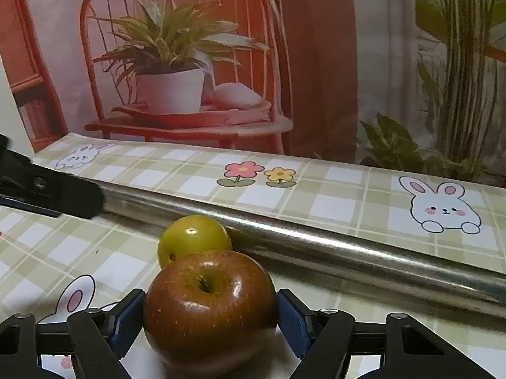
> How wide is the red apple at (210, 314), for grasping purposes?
The red apple at (210, 314) is approximately 5.6cm in width.
